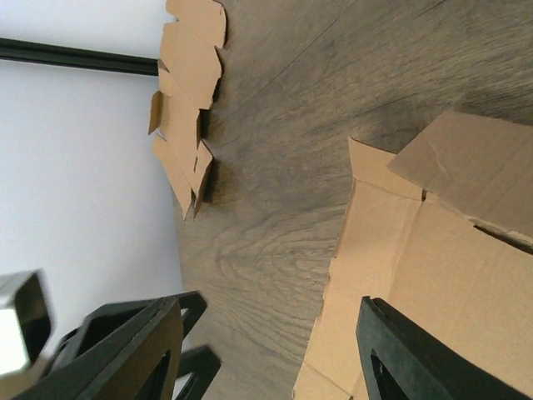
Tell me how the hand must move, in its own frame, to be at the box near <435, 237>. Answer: It's 9.9 cm right, 3.0 cm down and 9.5 cm forward.
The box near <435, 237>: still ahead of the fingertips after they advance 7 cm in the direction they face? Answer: Yep
